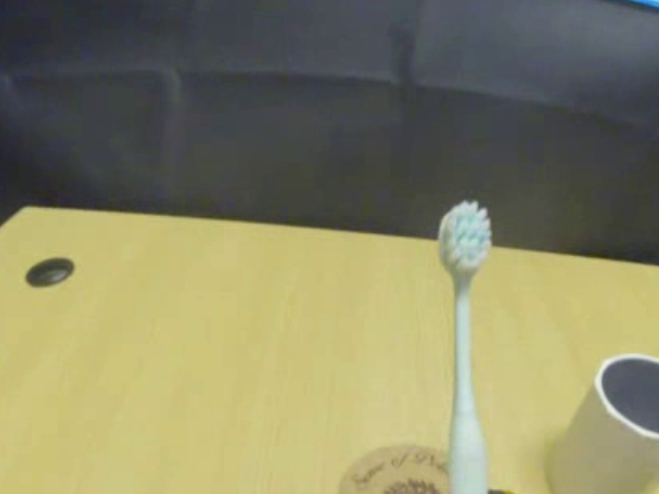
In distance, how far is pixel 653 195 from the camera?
675 millimetres

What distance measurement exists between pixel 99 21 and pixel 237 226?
456 mm

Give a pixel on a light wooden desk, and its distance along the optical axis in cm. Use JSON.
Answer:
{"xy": [115, 456], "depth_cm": 35.0}

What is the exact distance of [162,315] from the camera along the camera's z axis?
1.681ft

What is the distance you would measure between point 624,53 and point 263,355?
2.113 feet

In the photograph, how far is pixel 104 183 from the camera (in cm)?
81.8

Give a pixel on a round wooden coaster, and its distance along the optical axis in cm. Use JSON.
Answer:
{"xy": [392, 486], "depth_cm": 33.0}

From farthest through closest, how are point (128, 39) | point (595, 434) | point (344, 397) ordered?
point (128, 39) > point (344, 397) > point (595, 434)

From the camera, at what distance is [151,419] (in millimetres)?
387

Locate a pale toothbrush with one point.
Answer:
(466, 342)

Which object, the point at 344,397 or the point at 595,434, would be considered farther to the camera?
the point at 344,397

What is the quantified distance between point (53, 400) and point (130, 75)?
22.02 inches

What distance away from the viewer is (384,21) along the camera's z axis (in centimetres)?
64.3

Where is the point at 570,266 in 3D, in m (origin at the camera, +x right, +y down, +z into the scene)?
(0.332, 0.027, 0.652)

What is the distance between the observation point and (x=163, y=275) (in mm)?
577

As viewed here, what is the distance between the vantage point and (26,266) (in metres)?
0.585

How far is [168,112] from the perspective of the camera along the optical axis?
74.7 centimetres

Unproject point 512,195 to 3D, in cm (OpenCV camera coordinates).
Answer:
(26.8, -9.0, 72.3)

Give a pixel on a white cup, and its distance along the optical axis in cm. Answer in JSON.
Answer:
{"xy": [627, 435], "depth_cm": 23.7}

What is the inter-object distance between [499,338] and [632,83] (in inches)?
18.38

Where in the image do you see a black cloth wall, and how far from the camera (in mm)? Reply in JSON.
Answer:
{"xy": [403, 106], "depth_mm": 694}

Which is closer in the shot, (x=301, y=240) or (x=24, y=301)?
(x=24, y=301)
